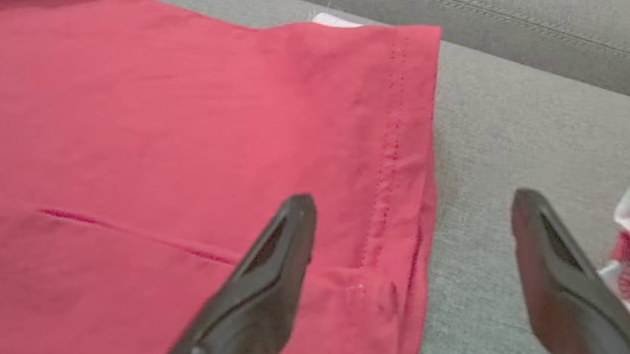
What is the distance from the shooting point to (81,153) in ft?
0.619

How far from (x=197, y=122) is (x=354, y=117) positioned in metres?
0.064

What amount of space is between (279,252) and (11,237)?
0.110 meters

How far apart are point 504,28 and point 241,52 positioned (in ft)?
0.897

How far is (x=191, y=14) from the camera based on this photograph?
266 mm

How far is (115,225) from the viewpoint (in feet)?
0.554

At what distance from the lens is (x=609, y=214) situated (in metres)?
0.194

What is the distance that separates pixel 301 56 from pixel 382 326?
0.414ft

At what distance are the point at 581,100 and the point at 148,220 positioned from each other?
241 mm

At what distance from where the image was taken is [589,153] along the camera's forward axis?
224 mm

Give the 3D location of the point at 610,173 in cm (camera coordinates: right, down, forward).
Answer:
(13.9, -0.1, 21.4)

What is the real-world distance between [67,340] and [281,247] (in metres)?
0.083

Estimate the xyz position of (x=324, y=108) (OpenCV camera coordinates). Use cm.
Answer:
(0.4, -2.7, 19.6)

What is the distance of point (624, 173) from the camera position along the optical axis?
0.216m

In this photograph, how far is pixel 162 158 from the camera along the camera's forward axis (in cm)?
19.0

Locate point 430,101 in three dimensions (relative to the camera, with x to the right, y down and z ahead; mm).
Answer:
(42, -28, 176)

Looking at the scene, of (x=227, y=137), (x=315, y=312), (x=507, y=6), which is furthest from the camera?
(x=507, y=6)

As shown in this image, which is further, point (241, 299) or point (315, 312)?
point (315, 312)

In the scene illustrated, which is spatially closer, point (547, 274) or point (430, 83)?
point (547, 274)

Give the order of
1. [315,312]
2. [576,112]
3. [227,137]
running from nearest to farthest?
1. [315,312]
2. [227,137]
3. [576,112]

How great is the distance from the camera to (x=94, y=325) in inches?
5.79

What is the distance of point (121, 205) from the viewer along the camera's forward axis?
0.574 ft

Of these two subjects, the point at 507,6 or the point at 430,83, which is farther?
the point at 507,6
